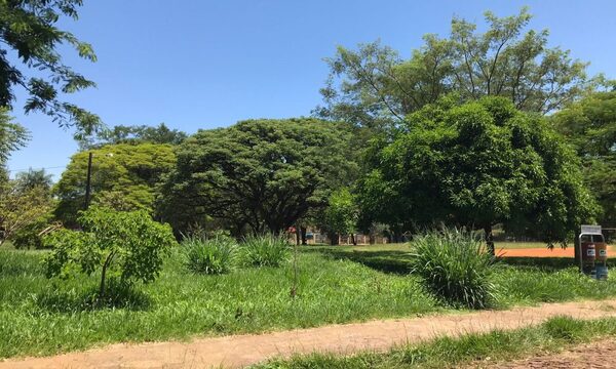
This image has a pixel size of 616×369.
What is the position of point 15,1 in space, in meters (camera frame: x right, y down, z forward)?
(-6.71, -4.21, 12.29)

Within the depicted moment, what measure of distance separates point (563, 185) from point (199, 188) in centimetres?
2455

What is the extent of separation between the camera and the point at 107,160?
4881cm

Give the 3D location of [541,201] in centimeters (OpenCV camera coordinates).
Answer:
(733, 53, 1677)

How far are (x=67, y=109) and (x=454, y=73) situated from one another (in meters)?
21.2

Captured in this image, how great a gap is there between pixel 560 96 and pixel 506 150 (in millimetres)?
15899

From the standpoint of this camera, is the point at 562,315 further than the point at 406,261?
No

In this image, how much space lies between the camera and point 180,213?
39.6m

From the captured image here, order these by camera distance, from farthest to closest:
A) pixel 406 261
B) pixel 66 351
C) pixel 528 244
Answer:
pixel 528 244, pixel 406 261, pixel 66 351

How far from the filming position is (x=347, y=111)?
30.6 metres

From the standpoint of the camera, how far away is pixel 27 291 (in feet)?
30.8

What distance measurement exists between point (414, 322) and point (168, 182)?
102 ft

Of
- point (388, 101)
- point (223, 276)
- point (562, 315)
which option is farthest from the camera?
point (388, 101)

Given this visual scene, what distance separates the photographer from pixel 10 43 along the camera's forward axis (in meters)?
12.0

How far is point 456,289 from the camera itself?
10273 millimetres

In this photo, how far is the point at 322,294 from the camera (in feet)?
35.9

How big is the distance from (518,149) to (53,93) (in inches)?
528

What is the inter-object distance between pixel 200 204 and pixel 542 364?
3527 centimetres

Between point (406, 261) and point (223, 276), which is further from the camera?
point (406, 261)

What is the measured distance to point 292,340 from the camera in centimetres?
710

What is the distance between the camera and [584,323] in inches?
318

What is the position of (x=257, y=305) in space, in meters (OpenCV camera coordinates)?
(-0.87, 2.09, 9.17)

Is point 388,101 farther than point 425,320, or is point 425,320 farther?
point 388,101
